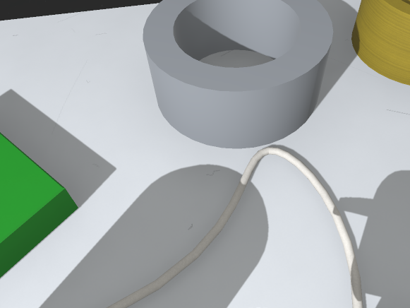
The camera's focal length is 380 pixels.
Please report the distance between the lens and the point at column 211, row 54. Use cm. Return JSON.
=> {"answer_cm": 28.5}
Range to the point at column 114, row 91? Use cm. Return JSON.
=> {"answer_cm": 26.9}
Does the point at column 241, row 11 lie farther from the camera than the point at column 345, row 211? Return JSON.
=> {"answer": true}
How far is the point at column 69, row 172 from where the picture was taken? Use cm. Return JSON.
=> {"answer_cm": 22.9}
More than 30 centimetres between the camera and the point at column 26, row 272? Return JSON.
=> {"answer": false}
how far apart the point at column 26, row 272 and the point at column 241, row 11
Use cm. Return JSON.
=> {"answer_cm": 20.7}
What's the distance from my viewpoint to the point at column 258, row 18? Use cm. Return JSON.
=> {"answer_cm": 26.1}
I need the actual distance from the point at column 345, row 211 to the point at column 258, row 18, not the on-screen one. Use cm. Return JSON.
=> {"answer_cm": 14.3}
